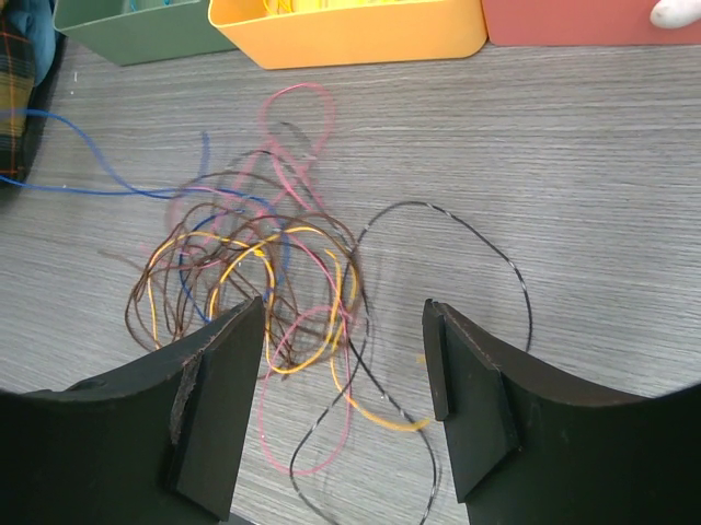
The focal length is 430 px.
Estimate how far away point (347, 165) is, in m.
0.298
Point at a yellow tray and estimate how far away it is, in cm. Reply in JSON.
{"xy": [348, 32], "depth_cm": 26.8}
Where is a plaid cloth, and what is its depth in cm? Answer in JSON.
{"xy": [20, 86], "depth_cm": 42.0}
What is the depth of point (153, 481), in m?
0.071
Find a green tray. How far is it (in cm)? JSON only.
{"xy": [159, 32], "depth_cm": 34.1}
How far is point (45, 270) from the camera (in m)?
0.417
